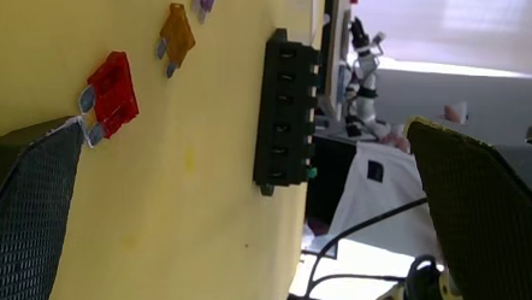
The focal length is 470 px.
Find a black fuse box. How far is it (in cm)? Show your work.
Position in the image: (289, 115)
Endpoints: (281, 186), (296, 41)
Size in pixels = √((296 - 281)² + (186 - 41)²) = 146 px
Real size ≈ 9.4 cm
Depth = focal length × real size / size in pixels = 470 × 9.4 / 146 = 30.3 cm
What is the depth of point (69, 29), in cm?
10.4
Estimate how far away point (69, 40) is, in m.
0.104
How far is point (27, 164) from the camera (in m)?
0.072
